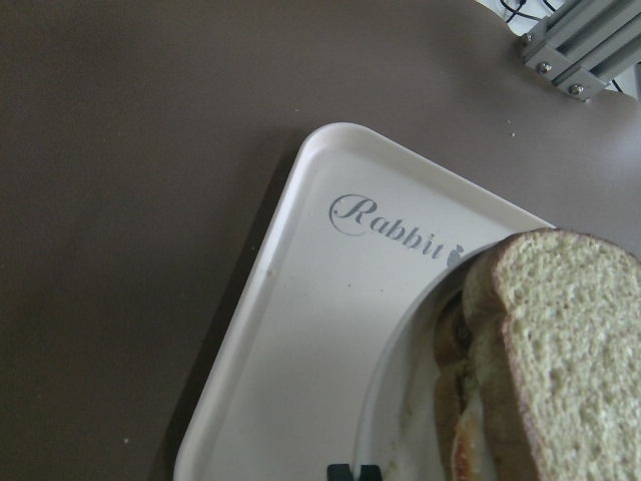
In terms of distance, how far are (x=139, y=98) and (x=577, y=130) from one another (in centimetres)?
31.8

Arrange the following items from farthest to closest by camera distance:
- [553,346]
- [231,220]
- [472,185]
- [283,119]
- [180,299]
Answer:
[472,185], [283,119], [231,220], [180,299], [553,346]

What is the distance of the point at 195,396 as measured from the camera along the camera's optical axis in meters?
0.207

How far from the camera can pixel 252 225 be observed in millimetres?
242

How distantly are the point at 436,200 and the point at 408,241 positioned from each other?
1.43 inches

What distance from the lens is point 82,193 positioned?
21.7 cm

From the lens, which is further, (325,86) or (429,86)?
(429,86)

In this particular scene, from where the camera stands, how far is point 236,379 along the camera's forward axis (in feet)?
0.701

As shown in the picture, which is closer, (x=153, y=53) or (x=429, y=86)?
(x=153, y=53)

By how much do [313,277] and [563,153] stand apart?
8.98 inches

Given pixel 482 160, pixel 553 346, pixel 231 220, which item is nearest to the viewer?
pixel 553 346

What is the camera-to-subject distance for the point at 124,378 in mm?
200

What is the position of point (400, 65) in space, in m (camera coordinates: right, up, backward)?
(0.053, 0.120, -0.315)

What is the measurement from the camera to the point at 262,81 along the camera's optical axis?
0.272m

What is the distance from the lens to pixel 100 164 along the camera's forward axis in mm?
224

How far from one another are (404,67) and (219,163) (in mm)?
151

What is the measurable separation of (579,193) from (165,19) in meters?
0.301

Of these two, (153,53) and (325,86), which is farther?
(325,86)

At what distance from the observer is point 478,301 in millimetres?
181

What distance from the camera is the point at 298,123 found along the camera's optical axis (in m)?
0.271

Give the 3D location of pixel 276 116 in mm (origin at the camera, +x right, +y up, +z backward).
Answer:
(-25, 73, -268)

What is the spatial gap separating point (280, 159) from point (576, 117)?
253mm

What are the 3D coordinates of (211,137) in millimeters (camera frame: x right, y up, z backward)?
(-58, 56, -249)
